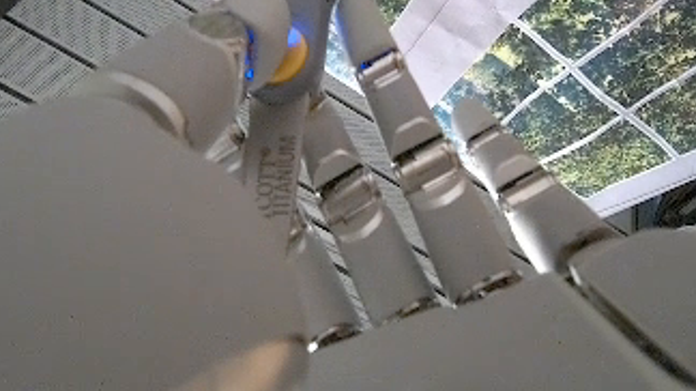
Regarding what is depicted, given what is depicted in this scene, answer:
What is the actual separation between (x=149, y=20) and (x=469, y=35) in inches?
51.51

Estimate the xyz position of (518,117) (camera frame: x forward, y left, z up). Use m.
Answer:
(0.896, -0.322, 0.136)

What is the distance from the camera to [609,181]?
0.943 m

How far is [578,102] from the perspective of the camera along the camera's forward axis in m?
0.829

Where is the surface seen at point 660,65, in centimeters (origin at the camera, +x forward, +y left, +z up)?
(73.6, -48.5, 18.6)

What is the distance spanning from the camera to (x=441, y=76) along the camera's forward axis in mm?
867

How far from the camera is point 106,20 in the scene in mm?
1624

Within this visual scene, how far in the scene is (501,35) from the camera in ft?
2.558

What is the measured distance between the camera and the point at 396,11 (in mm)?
795

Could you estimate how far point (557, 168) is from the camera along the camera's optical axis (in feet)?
3.154

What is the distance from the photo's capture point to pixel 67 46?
5.052 ft

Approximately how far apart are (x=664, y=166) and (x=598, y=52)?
0.270m

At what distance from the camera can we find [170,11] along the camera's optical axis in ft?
5.671

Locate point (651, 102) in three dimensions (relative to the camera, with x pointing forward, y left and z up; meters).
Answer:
(0.784, -0.503, 0.142)
